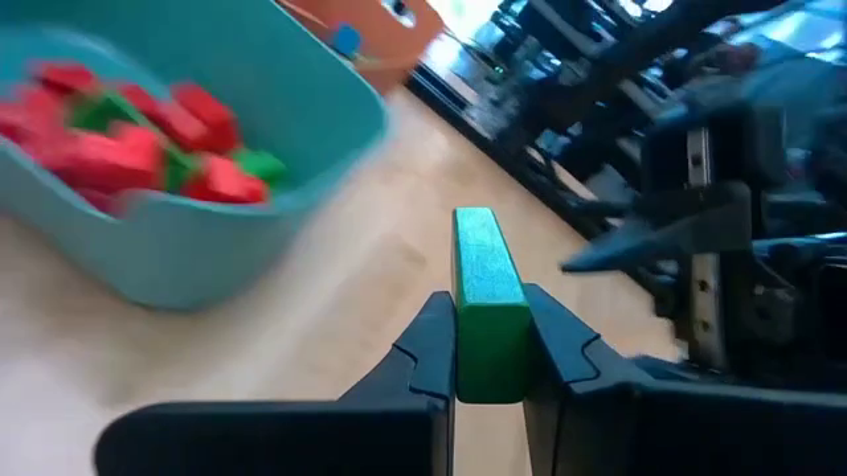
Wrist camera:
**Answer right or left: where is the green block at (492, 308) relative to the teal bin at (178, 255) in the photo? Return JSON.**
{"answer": "right"}

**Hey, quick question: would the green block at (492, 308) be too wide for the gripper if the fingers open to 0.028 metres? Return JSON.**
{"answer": false}

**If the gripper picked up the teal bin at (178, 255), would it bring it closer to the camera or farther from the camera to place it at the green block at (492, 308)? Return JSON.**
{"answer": "closer"}

